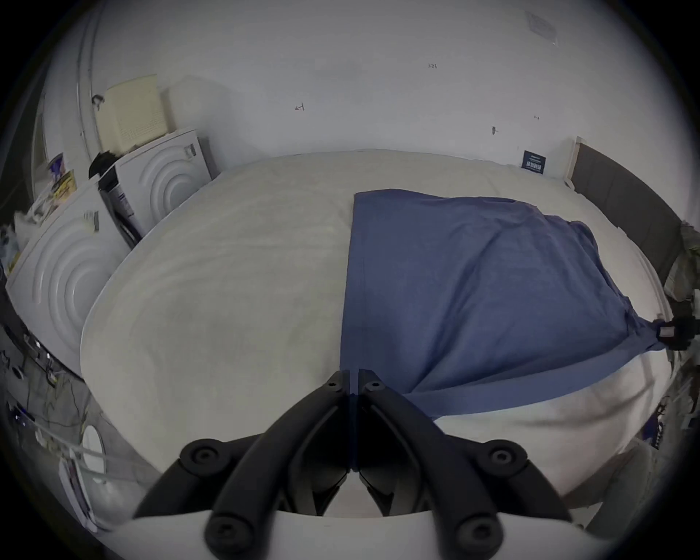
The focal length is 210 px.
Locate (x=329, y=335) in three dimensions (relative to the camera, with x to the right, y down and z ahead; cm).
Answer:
(-2.4, 6.2, 22.7)

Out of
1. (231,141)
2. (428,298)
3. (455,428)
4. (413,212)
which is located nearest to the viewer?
(455,428)

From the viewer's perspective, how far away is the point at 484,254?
25.3 centimetres

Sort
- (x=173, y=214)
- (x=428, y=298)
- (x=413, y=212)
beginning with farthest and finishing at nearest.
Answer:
(x=173, y=214)
(x=413, y=212)
(x=428, y=298)

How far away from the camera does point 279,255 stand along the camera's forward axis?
1.071 feet

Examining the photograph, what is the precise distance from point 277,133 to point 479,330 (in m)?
1.20

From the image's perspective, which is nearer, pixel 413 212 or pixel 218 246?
pixel 413 212

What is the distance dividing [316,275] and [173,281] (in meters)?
0.30

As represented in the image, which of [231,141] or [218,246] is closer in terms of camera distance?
[218,246]

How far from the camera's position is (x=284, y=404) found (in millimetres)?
176

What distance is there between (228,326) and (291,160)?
81.6 centimetres

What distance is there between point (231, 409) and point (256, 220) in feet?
1.22

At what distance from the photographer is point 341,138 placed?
877mm

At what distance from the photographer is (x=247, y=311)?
256 millimetres

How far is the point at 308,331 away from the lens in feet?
0.76

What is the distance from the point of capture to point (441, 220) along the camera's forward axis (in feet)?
1.00

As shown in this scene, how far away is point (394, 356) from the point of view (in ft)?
0.59

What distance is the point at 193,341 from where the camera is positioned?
0.738 feet

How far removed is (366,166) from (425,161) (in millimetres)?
260

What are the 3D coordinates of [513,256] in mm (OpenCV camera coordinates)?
(244, -36, 247)

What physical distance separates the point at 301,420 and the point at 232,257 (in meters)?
0.35

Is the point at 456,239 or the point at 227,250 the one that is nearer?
the point at 456,239

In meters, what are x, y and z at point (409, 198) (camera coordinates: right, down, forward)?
(0.109, -0.150, 0.354)
